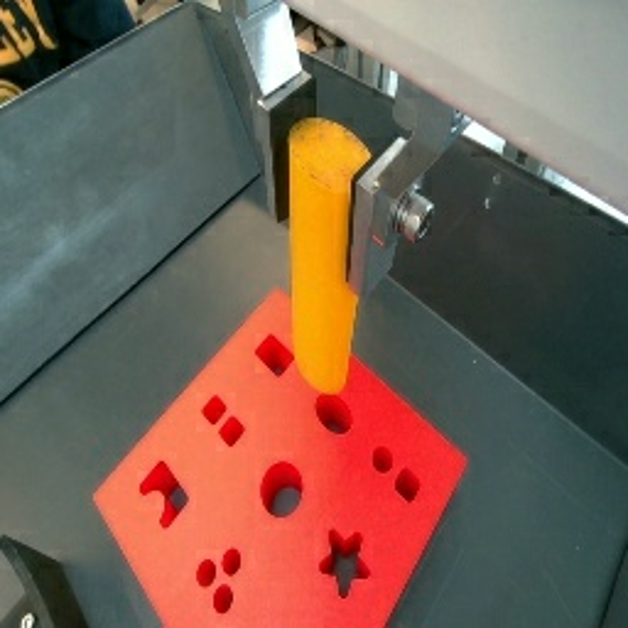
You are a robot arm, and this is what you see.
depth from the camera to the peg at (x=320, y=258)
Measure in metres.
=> 0.144 metres.
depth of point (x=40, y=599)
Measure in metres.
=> 0.285 metres.
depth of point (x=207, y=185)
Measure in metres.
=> 0.550 metres.
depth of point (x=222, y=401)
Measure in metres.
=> 0.361 metres.
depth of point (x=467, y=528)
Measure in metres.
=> 0.343 metres.
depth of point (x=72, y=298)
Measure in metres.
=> 0.465 metres.
